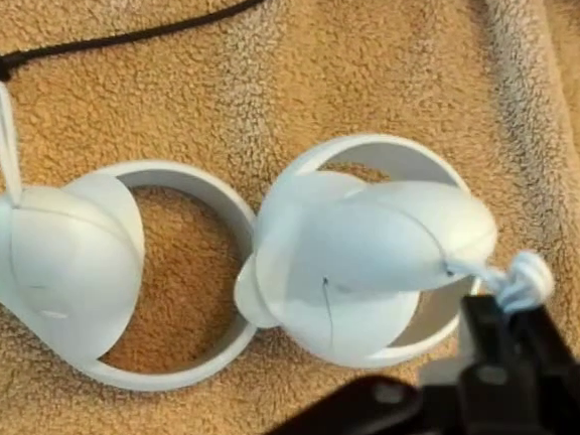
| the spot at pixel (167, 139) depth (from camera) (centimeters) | 33.0 |
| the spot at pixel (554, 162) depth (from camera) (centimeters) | 33.4 |
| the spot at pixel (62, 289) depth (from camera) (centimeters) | 21.4 |
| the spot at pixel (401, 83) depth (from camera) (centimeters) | 34.9 |
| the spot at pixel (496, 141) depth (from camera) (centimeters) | 35.0 |
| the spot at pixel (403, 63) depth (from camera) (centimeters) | 35.1 |
